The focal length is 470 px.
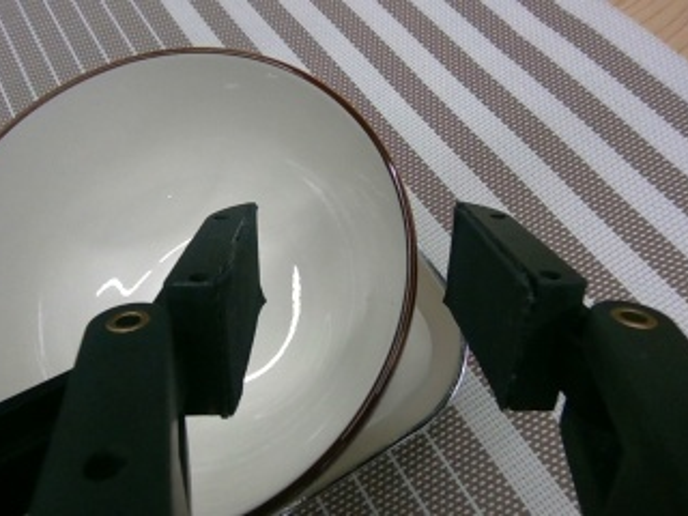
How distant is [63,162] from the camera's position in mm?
129

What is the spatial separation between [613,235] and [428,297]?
0.07m

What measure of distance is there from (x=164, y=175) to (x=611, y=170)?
0.510ft

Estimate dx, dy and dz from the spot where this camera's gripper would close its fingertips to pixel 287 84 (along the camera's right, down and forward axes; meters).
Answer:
(-0.016, -0.039, 0.010)

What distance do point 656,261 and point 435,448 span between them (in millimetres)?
96

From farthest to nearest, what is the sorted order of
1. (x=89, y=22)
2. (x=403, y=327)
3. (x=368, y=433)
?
(x=89, y=22), (x=368, y=433), (x=403, y=327)

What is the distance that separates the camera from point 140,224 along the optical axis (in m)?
0.15

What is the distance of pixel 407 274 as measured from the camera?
0.09 m

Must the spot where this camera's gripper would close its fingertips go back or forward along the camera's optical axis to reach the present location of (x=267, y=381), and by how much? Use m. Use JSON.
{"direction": "forward", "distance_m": 0.044}

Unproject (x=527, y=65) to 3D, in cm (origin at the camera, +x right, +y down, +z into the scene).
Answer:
(7.5, -7.8, 19.2)

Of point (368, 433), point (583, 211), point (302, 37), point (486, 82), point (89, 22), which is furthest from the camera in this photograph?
point (89, 22)

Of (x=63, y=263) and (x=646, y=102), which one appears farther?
(x=646, y=102)

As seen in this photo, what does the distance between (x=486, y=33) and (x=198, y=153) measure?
0.449 ft

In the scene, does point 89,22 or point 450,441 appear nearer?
point 450,441

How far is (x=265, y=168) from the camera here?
0.14m

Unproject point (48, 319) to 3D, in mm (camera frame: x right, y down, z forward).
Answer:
(-87, 18, 134)

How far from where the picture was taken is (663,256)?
0.16m

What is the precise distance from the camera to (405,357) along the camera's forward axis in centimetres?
14.7

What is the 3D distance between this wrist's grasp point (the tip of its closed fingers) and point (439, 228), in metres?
0.07

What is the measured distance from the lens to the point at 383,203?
0.354 ft

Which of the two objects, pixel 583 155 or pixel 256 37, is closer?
pixel 583 155

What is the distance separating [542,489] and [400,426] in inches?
1.78

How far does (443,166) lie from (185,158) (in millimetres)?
95

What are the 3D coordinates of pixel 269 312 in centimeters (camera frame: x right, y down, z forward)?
(-2.6, 1.9, 16.0)

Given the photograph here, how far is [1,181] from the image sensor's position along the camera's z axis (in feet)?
0.39

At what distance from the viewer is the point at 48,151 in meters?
0.13

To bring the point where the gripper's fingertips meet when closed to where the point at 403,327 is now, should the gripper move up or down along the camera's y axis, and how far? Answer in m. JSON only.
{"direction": "down", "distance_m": 0.018}
